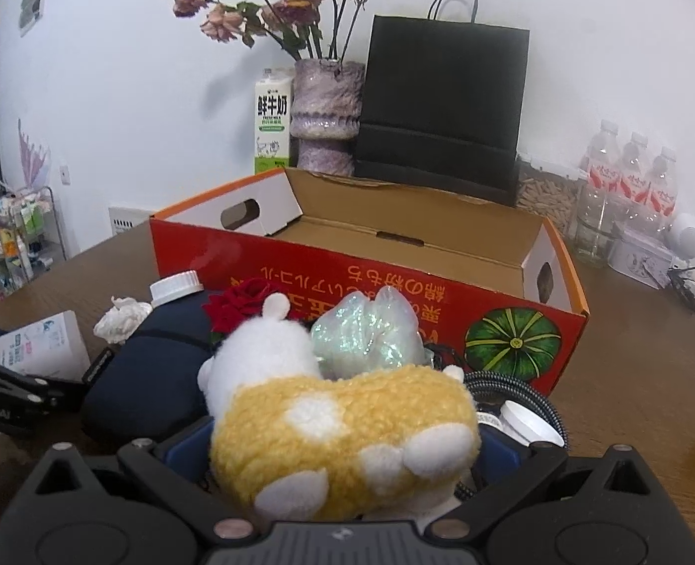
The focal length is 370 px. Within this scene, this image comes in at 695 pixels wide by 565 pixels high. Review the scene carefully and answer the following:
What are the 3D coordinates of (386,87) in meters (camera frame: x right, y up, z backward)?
(0.062, 0.317, -0.536)

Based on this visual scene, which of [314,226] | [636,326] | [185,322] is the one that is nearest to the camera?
[185,322]

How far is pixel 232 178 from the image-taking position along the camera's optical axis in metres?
0.867

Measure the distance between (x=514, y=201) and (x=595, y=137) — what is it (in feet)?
0.703

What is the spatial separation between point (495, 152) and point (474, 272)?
0.238 m

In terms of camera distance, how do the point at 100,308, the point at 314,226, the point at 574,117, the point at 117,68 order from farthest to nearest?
the point at 117,68 → the point at 574,117 → the point at 314,226 → the point at 100,308

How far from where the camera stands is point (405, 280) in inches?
8.38

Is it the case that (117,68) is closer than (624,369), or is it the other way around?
(624,369)

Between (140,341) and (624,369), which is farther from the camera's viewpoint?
(624,369)

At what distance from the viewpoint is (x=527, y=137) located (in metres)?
0.567

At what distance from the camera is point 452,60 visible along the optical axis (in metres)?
0.475

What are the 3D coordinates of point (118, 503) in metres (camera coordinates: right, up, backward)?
(-0.043, -0.039, -0.049)

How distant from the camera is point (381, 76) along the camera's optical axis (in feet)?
1.742

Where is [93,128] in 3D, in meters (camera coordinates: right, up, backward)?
(-0.898, 0.590, -1.015)

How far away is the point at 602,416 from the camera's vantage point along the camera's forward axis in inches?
7.98

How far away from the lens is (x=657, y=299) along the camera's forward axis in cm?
39.7

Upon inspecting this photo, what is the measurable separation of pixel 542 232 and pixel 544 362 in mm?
208

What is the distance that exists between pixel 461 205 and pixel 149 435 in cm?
37.3

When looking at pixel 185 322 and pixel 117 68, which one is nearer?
pixel 185 322

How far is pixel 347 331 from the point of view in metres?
0.171

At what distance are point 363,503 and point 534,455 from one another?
0.166 ft

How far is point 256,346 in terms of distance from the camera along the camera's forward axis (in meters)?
0.157

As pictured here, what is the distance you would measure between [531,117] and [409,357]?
1.917 ft
